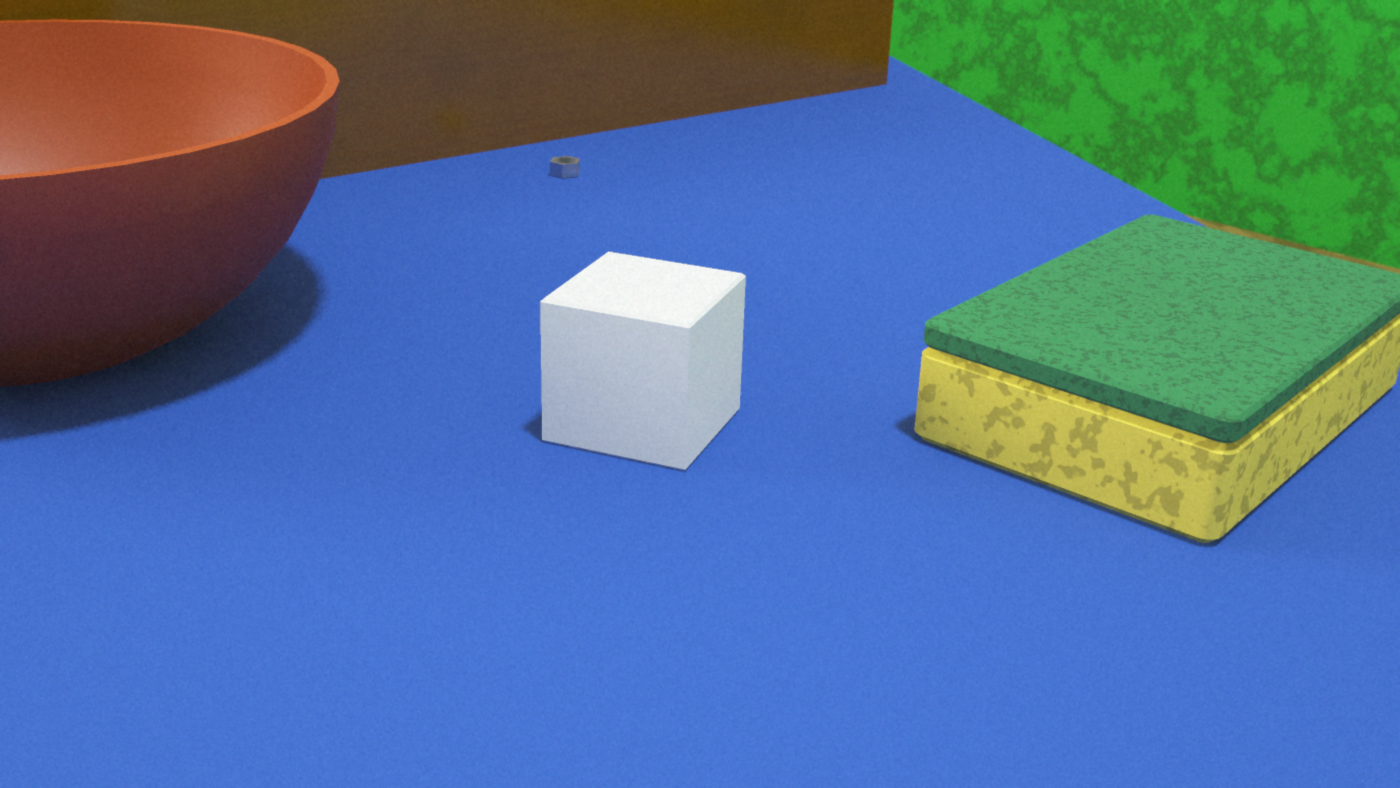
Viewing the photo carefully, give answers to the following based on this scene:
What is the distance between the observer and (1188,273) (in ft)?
1.198

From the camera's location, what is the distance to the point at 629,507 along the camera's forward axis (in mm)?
311

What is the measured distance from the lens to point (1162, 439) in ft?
0.988

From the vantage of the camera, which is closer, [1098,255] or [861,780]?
[861,780]

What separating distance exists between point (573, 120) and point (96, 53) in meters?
0.184

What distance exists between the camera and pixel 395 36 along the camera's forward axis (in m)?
0.510

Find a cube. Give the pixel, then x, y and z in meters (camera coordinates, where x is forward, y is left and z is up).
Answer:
[642, 358], at (0.319, 0.012, 0.007)

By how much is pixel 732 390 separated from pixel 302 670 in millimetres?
127

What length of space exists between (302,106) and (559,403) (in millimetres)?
131

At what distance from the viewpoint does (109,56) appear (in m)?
0.433

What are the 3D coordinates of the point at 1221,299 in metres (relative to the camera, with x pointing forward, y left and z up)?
(0.350, -0.120, 0.022)

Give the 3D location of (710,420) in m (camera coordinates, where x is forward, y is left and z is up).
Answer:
(0.336, -0.002, -0.006)

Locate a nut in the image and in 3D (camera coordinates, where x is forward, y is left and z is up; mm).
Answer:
[565,167], at (519, 46, 78)

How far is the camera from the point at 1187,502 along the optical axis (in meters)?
0.302

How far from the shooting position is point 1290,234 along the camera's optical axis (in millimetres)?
3453

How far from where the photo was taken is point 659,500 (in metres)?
0.314

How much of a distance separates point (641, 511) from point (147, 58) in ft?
0.738

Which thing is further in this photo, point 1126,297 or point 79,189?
point 1126,297

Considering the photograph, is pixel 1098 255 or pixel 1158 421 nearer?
pixel 1158 421
